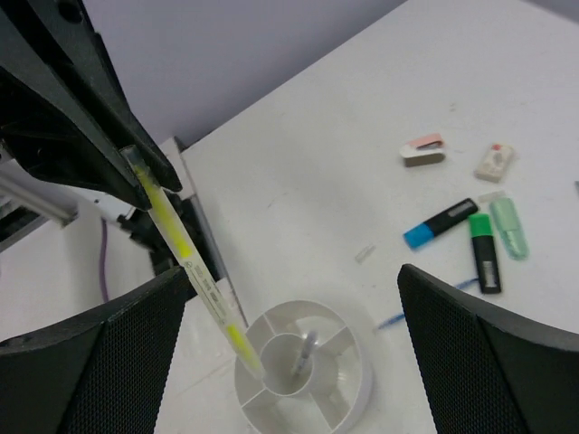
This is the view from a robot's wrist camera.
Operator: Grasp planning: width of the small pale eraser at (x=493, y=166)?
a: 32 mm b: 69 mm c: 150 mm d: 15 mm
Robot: a
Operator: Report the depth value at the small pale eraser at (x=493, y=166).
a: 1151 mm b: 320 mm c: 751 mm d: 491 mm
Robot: d
